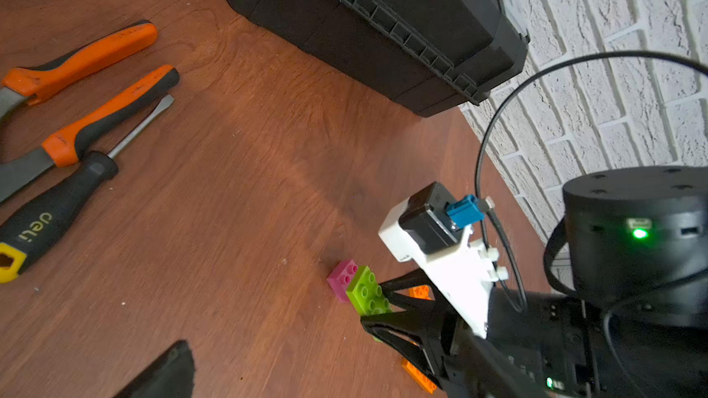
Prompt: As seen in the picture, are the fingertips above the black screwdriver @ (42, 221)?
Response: no

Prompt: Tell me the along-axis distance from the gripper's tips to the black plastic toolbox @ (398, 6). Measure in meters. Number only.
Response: 0.289

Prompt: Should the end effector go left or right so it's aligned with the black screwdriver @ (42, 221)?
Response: left

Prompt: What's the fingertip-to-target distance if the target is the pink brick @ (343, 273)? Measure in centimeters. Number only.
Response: 21.6

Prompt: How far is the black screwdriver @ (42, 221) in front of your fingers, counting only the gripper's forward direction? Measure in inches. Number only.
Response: 3.0

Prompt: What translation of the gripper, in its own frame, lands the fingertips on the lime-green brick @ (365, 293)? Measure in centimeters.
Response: right: 3.6, down: 13.1, forward: 14.7

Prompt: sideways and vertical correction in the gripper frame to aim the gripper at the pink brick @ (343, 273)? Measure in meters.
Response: right: 0.014, down: 0.129

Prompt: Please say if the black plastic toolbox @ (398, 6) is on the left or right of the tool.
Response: right

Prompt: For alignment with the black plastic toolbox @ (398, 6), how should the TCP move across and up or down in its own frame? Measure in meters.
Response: right: 0.074, up: 0.117

